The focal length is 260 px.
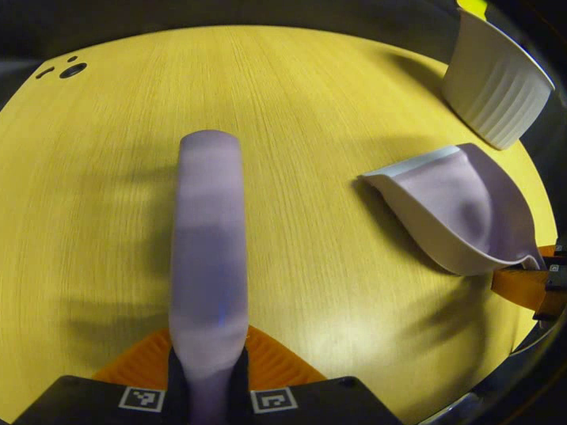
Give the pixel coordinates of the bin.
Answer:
(496,92)

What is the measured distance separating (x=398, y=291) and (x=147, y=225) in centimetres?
23.7

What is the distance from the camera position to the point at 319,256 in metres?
0.21

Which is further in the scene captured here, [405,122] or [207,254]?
[405,122]

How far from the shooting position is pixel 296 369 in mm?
93

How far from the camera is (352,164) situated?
0.857 feet

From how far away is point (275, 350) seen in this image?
4.29 inches

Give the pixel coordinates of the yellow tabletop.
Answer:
[72,222]

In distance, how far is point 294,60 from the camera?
33.4 centimetres

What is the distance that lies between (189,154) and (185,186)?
2.4 centimetres

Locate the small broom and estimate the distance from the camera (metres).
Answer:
[208, 238], 0.113 metres

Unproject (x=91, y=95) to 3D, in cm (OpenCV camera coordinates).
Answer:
(-24.6, -19.0, 23.6)

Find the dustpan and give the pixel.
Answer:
[455, 207]

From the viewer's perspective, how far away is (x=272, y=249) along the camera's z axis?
0.20 meters

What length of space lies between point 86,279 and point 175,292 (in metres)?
0.13

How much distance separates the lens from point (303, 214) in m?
0.22

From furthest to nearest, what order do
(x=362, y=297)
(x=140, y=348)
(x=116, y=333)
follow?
1. (x=362, y=297)
2. (x=116, y=333)
3. (x=140, y=348)

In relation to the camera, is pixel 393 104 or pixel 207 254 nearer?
pixel 207 254

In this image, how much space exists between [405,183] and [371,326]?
0.16 m

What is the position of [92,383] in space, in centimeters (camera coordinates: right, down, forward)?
(-5.9, 7.1, 5.0)

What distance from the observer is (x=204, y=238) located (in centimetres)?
11.3
